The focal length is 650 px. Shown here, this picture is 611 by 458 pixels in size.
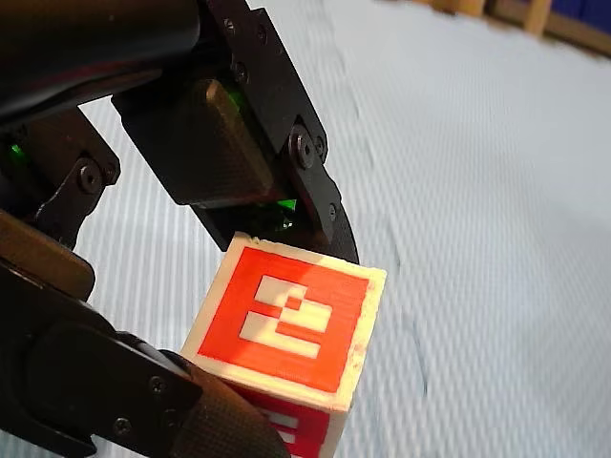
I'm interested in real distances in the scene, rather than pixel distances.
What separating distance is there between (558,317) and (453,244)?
58 mm

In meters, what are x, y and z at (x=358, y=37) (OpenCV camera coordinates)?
(0.071, -0.160, 0.432)

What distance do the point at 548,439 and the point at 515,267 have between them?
0.093 meters

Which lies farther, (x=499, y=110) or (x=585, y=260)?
(x=499, y=110)

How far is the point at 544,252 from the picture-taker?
276 mm

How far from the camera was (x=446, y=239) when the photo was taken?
0.271m

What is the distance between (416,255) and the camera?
0.260 m

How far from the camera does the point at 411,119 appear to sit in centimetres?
34.8

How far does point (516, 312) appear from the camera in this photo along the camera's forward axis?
242 mm

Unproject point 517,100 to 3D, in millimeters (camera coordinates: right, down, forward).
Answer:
(181, -113, 404)

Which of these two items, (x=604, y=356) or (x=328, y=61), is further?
(x=328, y=61)

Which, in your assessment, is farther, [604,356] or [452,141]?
[452,141]

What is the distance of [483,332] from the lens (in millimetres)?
231

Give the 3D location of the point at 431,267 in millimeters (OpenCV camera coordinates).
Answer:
(70, 2, 255)

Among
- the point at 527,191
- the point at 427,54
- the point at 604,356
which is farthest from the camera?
the point at 427,54

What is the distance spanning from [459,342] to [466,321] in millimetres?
13

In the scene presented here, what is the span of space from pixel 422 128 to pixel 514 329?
14.8 centimetres

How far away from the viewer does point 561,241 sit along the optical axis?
0.286 m

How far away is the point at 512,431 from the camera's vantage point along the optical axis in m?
0.195

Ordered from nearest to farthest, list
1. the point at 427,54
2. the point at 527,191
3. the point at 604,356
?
the point at 604,356 < the point at 527,191 < the point at 427,54

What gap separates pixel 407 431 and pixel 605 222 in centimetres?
20.1

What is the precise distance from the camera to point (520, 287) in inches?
10.01

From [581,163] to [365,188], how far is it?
17.1 centimetres
